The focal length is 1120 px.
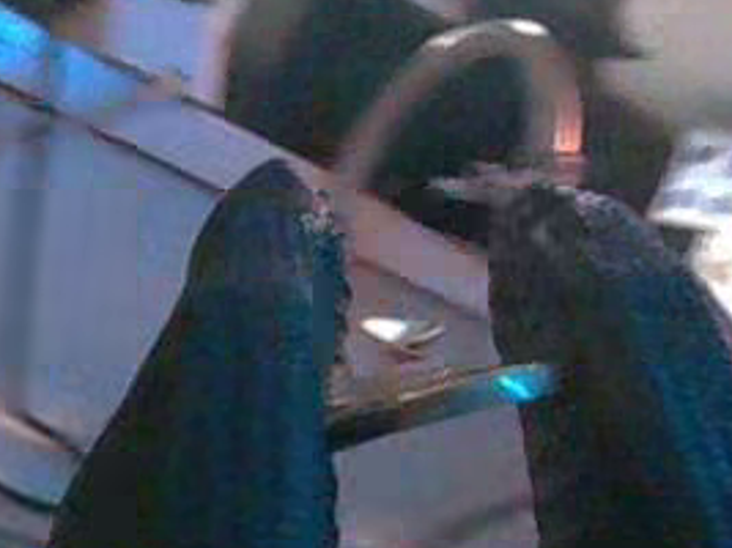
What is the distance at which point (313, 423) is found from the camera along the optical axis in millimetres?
71

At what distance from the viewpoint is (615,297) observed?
79 mm

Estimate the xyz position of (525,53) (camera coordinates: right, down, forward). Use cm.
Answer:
(7.4, -10.3, 50.7)

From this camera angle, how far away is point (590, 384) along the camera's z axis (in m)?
0.077

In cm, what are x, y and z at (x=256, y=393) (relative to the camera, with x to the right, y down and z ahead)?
(-0.7, 0.7, 7.0)

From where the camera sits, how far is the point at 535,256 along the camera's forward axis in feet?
0.302

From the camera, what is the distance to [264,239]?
0.087 meters

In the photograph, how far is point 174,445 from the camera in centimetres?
6.7

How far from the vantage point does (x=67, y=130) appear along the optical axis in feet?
1.872

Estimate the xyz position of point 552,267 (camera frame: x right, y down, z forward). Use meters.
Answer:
(0.015, -0.001, 0.088)

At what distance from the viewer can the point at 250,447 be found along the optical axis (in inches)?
2.63

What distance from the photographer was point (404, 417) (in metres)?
0.093
